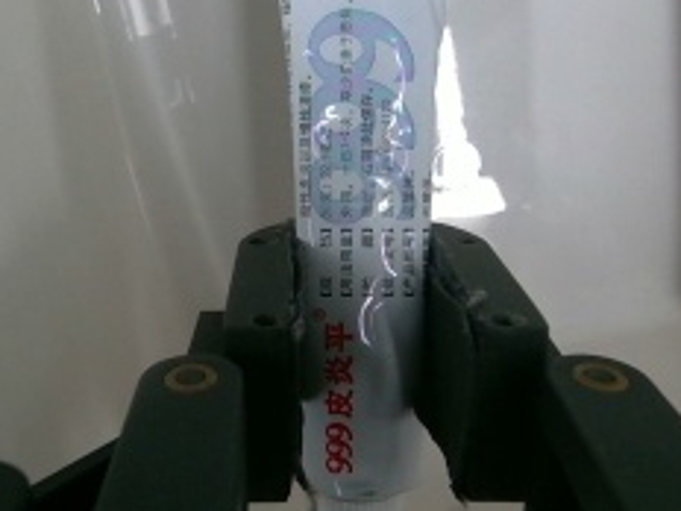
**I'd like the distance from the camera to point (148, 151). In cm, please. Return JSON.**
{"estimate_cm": 14.8}

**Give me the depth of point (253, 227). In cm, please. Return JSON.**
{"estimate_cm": 15.6}

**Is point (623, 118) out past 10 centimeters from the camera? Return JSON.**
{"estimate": true}

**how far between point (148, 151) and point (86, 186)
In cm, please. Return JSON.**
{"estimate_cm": 1.7}

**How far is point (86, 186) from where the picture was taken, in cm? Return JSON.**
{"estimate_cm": 14.9}

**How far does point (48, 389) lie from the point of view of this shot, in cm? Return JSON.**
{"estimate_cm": 16.7}

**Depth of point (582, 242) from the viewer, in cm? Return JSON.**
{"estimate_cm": 16.6}

